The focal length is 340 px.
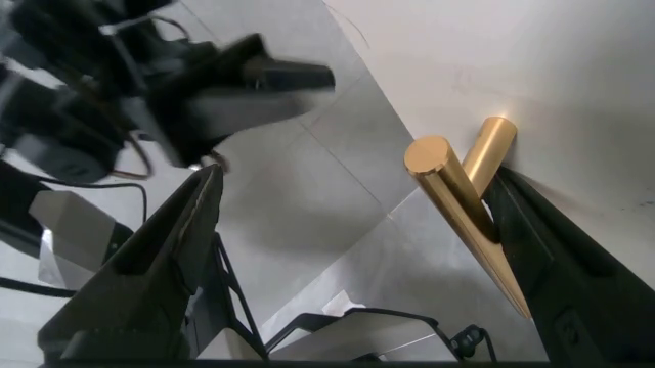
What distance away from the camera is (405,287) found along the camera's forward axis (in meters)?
0.799

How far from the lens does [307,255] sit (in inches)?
35.55

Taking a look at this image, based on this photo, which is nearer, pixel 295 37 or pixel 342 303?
pixel 295 37

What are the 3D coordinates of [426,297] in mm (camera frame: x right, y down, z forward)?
(232, 263, 759)

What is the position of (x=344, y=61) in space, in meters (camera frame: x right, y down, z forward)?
(0.036, -0.219, 0.605)

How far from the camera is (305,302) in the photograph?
3.097ft

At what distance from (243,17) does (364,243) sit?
643 mm

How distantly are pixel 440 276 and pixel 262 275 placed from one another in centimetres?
44.4

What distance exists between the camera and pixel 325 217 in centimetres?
83.9

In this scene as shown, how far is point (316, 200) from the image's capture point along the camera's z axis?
79.1cm

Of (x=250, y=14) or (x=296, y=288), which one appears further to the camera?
(x=296, y=288)

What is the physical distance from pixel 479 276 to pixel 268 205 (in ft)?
1.585

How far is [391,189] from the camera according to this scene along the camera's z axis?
863 millimetres

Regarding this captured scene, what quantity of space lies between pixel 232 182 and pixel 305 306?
1.475ft

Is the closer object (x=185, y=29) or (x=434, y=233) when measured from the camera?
(x=185, y=29)

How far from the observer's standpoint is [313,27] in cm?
54.9

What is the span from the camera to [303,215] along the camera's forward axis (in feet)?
2.638
